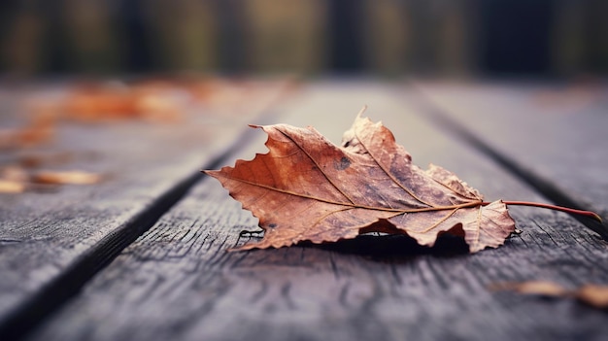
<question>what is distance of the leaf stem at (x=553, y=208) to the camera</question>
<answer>311 mm</answer>
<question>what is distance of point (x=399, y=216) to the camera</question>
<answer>303 mm</answer>
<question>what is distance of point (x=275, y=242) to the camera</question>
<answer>288 mm</answer>
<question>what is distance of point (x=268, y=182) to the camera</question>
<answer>306 mm</answer>
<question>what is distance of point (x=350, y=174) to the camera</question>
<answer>313 mm</answer>
